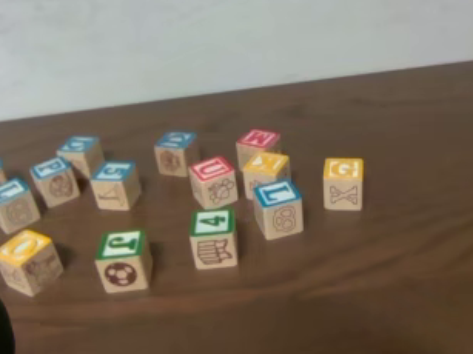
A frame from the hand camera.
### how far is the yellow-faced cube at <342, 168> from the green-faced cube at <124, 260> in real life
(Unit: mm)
Roughly 179 millimetres.

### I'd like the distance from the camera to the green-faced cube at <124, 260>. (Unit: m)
Roughly 0.332 metres.

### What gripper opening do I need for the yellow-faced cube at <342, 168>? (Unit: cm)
Roughly 3.0 centimetres.

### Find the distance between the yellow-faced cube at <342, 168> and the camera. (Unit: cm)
Roughly 39.5 centimetres.

